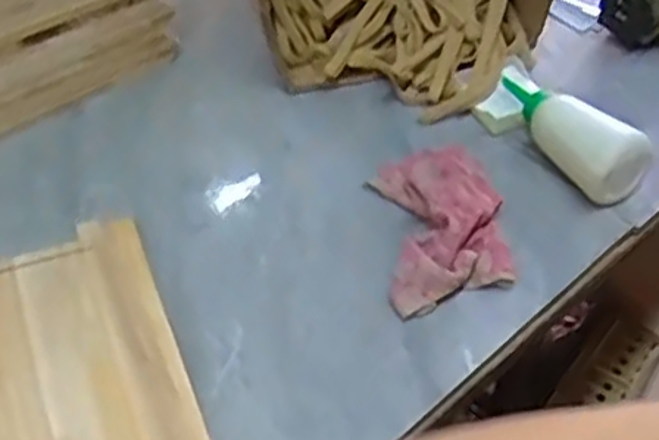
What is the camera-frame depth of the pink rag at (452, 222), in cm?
67.0
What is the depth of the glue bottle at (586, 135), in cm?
74.4
